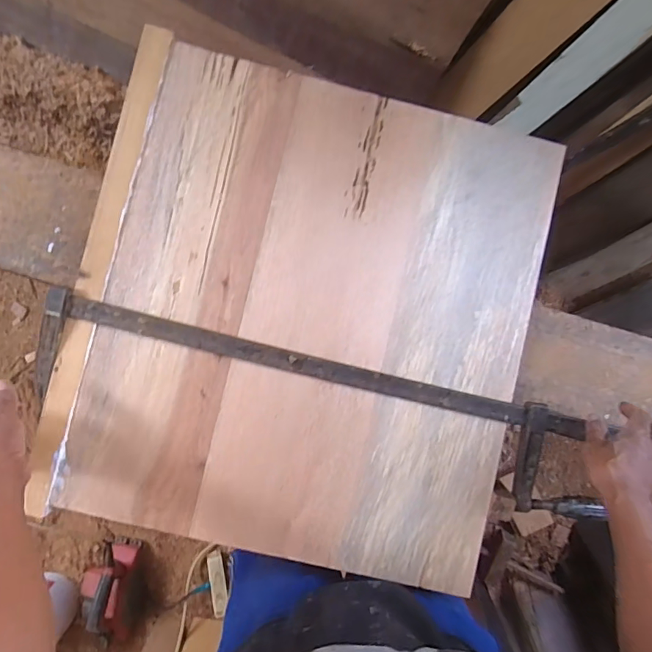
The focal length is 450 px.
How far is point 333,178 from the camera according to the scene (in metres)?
0.665

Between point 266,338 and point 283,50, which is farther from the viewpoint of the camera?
point 283,50

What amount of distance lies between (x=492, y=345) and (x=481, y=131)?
325 millimetres

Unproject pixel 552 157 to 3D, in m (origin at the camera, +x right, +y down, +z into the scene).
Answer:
(0.342, -0.254, 0.676)

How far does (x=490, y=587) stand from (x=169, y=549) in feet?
2.966

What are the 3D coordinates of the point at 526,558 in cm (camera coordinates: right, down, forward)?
(56.6, 65.7, 126.7)

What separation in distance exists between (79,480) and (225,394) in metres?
0.232

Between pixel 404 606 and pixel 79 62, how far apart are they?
1.188m

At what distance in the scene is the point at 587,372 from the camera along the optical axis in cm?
70.0

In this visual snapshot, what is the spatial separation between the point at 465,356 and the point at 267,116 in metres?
0.463

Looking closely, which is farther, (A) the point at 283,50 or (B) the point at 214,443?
(A) the point at 283,50

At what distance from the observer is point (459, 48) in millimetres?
767

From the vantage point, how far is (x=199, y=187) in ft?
2.160

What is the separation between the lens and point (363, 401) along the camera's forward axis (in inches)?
25.80

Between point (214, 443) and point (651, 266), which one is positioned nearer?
point (214, 443)

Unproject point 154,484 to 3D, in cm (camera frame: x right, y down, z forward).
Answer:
(-24.4, 22.6, 63.7)

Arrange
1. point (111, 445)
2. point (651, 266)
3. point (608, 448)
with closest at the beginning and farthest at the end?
point (608, 448) → point (111, 445) → point (651, 266)

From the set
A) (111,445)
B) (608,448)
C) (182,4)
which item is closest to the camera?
(608,448)

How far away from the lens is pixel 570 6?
0.676m

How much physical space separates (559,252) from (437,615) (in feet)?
2.682

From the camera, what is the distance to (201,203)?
657 millimetres

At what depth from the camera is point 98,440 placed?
0.635 m

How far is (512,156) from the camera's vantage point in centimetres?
67.8
